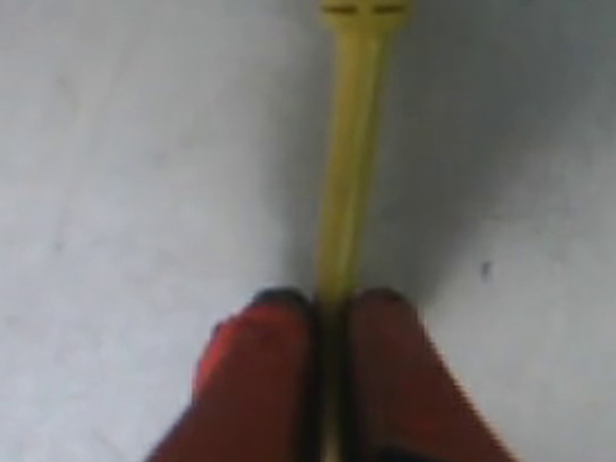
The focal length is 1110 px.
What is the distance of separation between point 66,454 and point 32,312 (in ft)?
0.064

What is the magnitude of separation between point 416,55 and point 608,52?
0.022 m

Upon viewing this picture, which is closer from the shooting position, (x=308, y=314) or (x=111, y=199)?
(x=308, y=314)

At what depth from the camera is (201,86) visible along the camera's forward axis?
125mm

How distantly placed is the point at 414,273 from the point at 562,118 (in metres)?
0.026

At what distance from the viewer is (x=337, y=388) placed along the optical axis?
10.6cm

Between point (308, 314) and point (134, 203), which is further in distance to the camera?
point (134, 203)

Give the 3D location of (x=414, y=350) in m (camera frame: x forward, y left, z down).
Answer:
(0.103, -0.010, 0.011)

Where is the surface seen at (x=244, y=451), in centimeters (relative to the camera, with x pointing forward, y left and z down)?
(8.6, 0.5, 1.6)

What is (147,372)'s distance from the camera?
13.9cm

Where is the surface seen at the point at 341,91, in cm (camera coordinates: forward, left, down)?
(12.4, -0.4, -1.6)

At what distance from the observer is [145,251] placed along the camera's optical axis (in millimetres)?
133

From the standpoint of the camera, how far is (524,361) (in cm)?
14.0

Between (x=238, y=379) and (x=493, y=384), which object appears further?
(x=493, y=384)

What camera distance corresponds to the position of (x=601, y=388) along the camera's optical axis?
14.2 centimetres

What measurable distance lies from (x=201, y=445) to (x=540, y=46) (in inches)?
2.47

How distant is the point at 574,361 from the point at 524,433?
11 millimetres

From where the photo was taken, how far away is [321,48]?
0.123 m

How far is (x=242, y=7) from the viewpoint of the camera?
121 mm

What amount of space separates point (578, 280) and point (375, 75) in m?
0.037

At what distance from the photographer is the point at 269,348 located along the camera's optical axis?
3.99 inches
